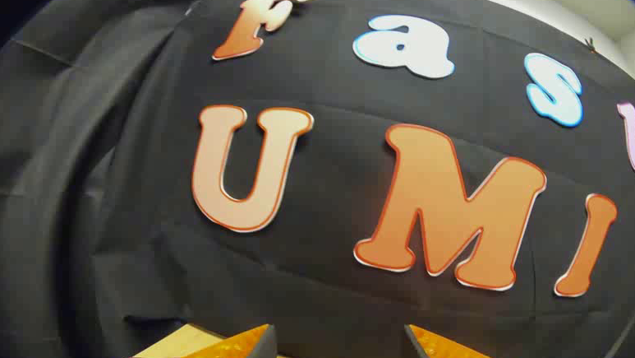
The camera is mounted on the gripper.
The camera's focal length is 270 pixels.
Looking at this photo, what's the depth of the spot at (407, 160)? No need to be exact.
49 cm.
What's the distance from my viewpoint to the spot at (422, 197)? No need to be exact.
47 cm.
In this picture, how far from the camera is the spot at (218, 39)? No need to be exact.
65 cm.
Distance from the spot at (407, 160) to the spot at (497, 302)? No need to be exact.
42 cm.
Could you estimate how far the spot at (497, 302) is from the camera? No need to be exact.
43 cm.
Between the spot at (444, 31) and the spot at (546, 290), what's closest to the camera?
The spot at (546, 290).
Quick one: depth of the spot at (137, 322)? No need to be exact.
51 cm.
